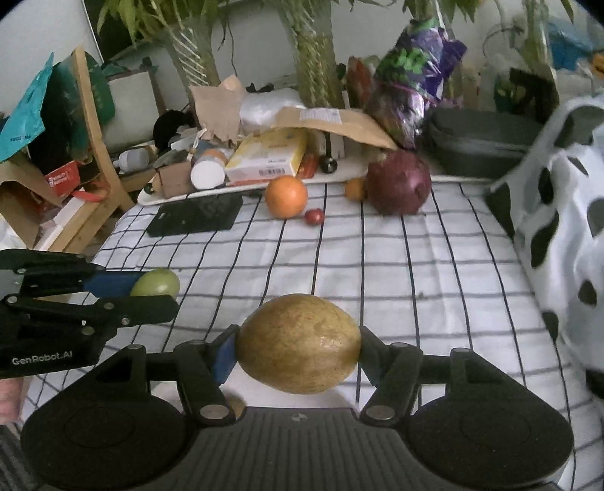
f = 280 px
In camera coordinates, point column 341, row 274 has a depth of 27 centimeters.
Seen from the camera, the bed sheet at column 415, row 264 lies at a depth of 26 centimeters.
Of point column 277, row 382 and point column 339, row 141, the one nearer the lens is point column 277, row 382.
